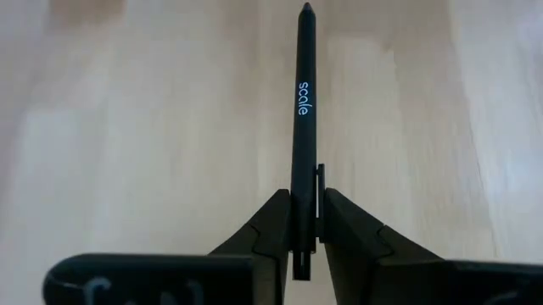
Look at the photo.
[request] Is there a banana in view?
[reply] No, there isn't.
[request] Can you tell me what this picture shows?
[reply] A black robot gripper is holding a slim black pen with white lettering on it above a pale wood-look surface.
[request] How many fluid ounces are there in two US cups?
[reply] Two US cups hold 16 US fluid ounces.
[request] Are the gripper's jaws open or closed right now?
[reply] Closed on an object.
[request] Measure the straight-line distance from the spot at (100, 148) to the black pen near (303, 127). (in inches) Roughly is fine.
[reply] 5 inches
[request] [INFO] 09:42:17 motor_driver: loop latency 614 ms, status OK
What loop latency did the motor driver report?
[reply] The motor driver reported a loop latency of 614 ms.
